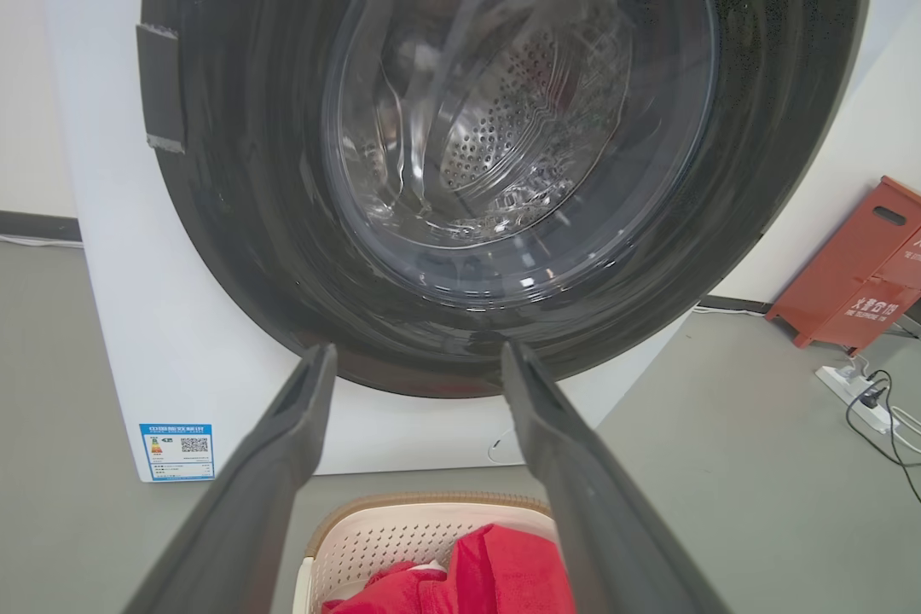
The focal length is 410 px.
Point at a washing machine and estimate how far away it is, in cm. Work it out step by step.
Location: (409, 180)
Opposite edges: (84, 240), (755, 240)
Apparent size = 755 − 84 = 671 px
True size ≈ 55.0 cm
Distance = focal length × true size / apparent size = 410 × 55.0 / 671 = 33.6 cm
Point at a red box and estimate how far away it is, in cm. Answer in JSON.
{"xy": [856, 295], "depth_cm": 103.7}
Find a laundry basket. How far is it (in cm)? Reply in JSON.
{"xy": [386, 530], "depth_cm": 42.3}
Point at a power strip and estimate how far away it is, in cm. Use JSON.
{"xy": [848, 386], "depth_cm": 96.8}
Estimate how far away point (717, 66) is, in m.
0.29
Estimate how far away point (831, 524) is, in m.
0.68
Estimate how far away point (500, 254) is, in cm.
39.0
